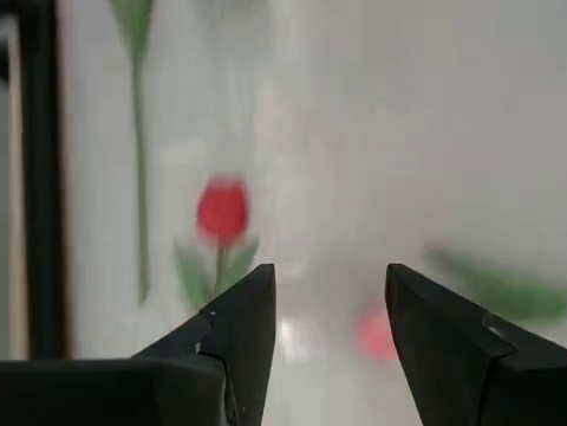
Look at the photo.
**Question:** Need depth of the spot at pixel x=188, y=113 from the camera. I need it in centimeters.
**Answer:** Somewhere near 30.3 centimeters.

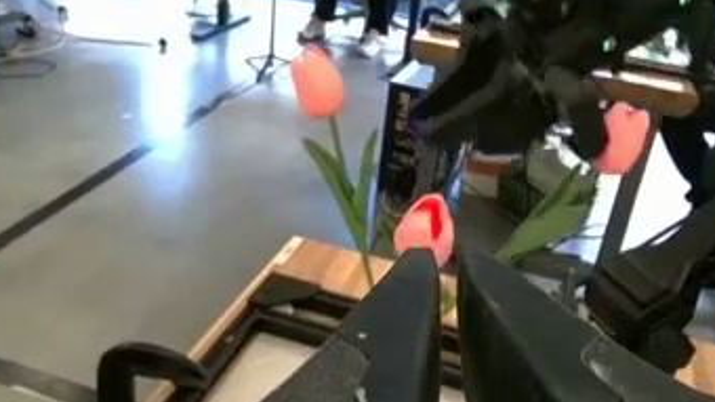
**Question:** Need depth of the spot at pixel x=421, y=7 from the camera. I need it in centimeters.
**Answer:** Somewhere near 400.3 centimeters.

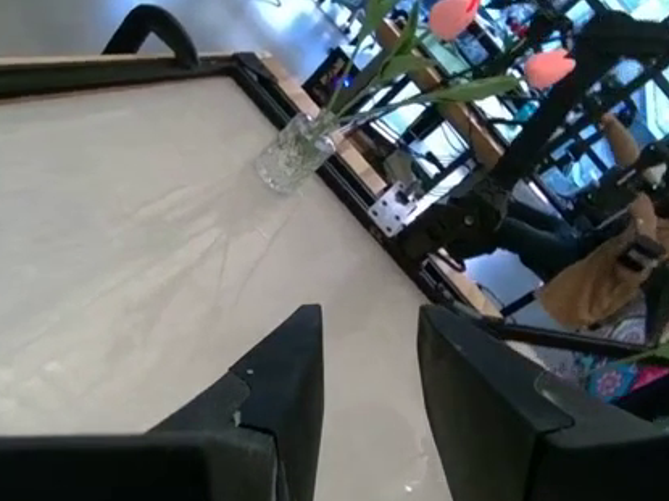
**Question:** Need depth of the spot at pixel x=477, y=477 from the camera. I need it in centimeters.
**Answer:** Somewhere near 7.6 centimeters.

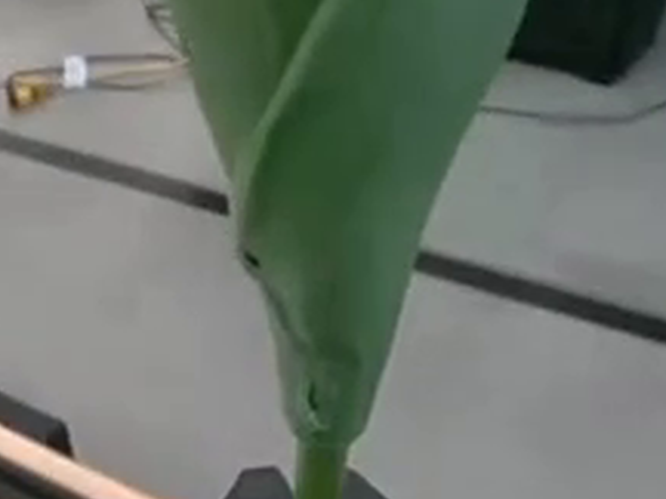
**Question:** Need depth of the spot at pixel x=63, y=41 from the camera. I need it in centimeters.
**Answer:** Somewhere near 285.9 centimeters.

